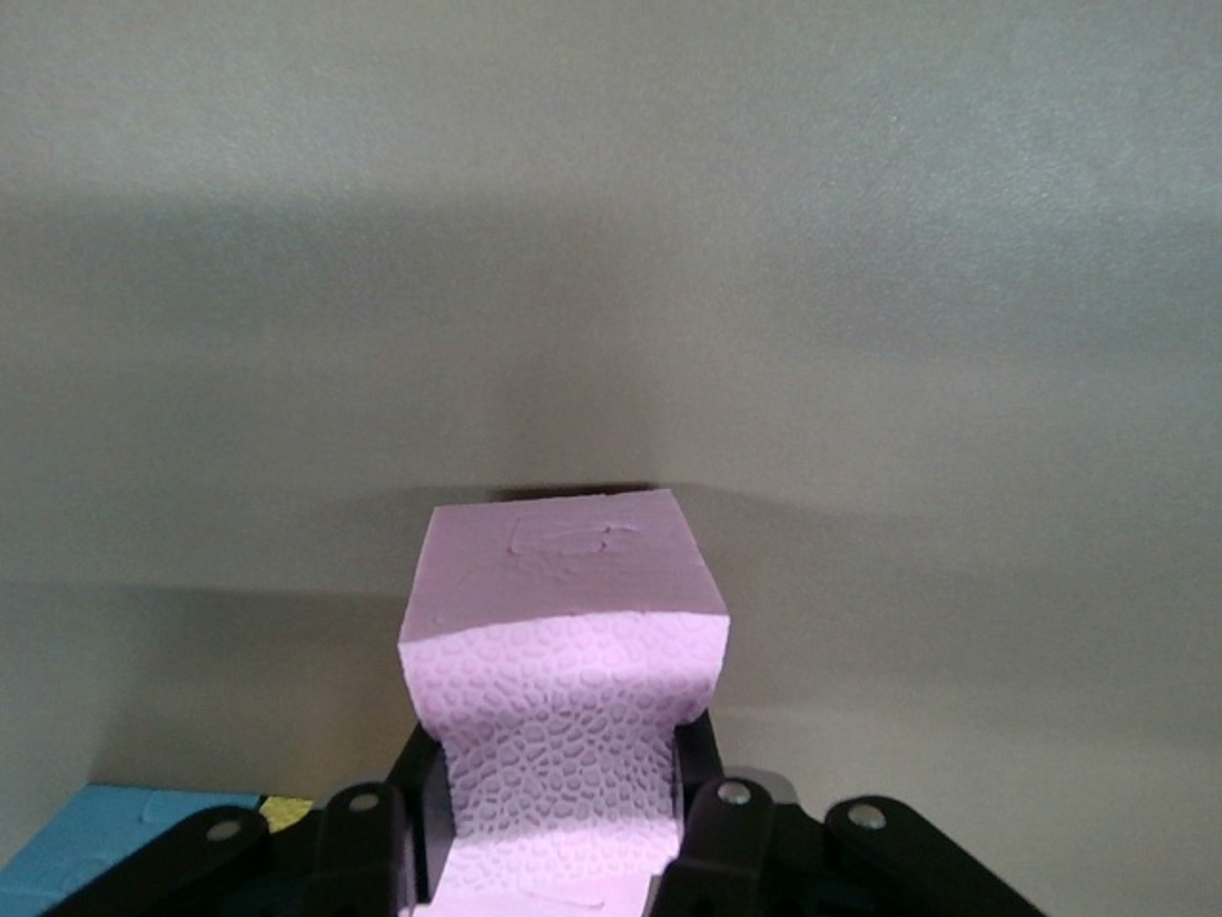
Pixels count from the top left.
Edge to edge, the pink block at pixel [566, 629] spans 5.4 cm.
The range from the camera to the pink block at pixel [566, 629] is 13.0 cm.
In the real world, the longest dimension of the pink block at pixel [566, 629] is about 8.1 cm.
